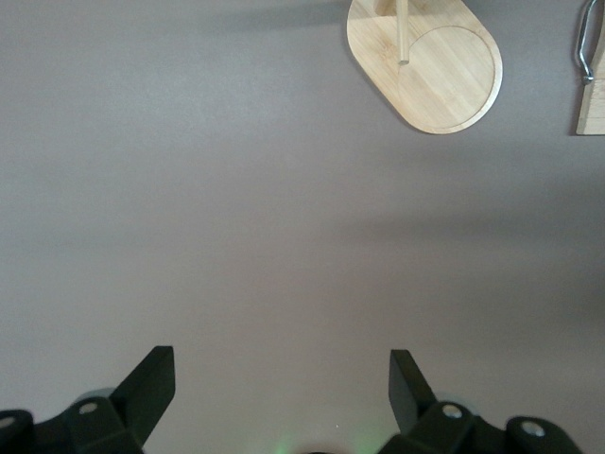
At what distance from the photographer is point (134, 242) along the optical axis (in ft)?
1.857

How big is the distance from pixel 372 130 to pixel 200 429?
23.58 inches

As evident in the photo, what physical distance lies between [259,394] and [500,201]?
1.621 ft

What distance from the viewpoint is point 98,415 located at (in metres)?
0.102

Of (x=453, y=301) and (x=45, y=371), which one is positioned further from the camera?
(x=45, y=371)

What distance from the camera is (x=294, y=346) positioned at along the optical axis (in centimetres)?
59.9

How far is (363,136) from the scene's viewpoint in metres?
0.496

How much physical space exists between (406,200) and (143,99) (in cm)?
39.2

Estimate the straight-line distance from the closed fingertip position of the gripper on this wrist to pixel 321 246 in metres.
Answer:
0.384

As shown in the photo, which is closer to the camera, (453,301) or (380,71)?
(380,71)

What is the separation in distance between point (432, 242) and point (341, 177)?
163mm

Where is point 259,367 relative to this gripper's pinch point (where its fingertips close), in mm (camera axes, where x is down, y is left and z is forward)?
(167, 67, 451)

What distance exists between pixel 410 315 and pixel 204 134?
1.336 ft

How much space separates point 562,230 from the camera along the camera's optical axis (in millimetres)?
512

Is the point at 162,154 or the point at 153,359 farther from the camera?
the point at 162,154

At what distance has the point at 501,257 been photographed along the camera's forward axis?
0.530 metres

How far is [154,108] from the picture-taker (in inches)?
19.88

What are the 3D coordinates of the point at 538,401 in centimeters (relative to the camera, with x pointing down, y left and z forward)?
(27.9, -38.1, 59.5)

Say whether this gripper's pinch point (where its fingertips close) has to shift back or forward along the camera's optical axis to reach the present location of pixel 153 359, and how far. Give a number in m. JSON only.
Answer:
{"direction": "back", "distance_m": 0.028}

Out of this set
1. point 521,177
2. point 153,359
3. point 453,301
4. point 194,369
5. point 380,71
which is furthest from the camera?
point 194,369

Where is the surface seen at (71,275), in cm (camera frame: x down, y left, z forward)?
(7.3, 38.1, 59.1)

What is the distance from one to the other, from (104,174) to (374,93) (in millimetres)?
404

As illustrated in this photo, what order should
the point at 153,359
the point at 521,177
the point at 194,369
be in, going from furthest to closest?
the point at 194,369, the point at 521,177, the point at 153,359

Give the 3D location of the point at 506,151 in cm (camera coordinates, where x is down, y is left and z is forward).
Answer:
(-10.6, -26.9, 48.8)

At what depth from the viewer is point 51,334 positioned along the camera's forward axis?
0.628 m

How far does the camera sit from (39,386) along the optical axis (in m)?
0.663

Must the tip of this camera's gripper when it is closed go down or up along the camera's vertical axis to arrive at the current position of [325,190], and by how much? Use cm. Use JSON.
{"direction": "up", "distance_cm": 12.0}
